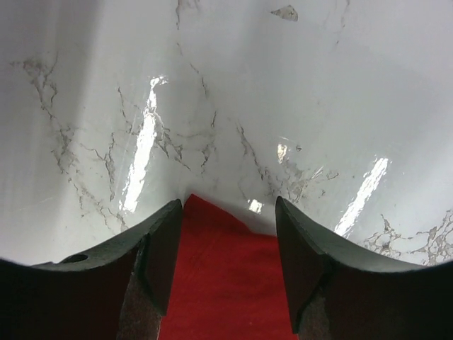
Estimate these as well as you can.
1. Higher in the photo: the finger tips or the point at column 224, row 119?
the point at column 224, row 119
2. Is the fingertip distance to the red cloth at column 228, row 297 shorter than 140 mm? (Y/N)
Y
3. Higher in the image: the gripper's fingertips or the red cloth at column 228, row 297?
the gripper's fingertips
